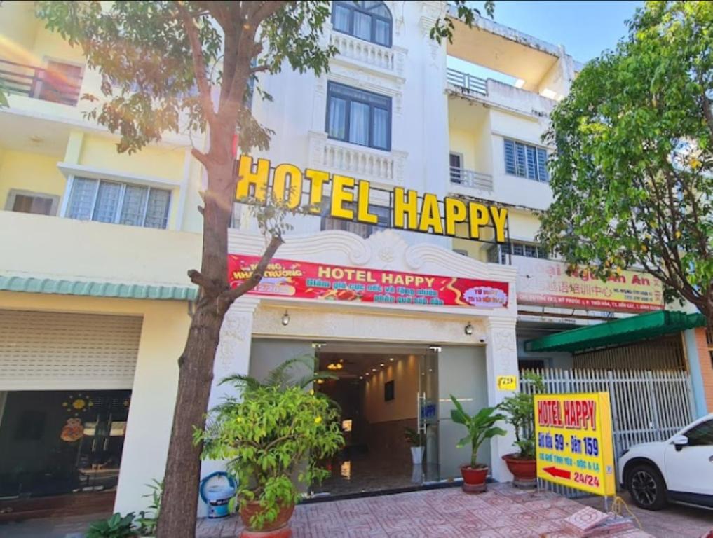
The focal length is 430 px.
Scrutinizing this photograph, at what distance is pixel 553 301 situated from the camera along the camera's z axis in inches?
396

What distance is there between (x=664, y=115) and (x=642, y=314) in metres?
3.97

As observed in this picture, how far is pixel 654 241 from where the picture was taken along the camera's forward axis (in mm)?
8727

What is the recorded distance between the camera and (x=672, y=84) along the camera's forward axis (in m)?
6.88

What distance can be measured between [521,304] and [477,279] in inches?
80.4

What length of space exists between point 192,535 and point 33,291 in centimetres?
389

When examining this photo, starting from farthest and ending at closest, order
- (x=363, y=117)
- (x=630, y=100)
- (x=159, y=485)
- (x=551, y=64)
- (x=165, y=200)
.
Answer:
(x=551, y=64), (x=363, y=117), (x=165, y=200), (x=630, y=100), (x=159, y=485)

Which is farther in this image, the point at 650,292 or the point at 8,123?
the point at 650,292

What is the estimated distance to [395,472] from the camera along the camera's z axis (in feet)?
29.3

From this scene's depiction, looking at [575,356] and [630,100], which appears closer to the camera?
[630,100]

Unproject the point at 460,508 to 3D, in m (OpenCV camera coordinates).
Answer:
(1.53, 3.55, 6.34)

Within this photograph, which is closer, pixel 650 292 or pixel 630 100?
pixel 630 100

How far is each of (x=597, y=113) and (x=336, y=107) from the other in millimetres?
5822

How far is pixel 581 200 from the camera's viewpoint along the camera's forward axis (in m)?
9.17

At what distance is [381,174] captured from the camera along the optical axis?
10.6m

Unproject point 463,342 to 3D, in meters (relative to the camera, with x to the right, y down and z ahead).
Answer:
(2.15, 1.47, 8.60)

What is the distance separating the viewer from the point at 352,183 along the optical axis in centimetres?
887

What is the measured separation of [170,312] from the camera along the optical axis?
687cm

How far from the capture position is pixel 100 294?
5.92 metres

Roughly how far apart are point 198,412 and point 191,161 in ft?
21.5

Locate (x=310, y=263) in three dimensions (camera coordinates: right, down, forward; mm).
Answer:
(-805, -93, 7578)

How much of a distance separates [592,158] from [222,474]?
27.0 ft

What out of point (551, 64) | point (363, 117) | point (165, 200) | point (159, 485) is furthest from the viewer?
point (551, 64)
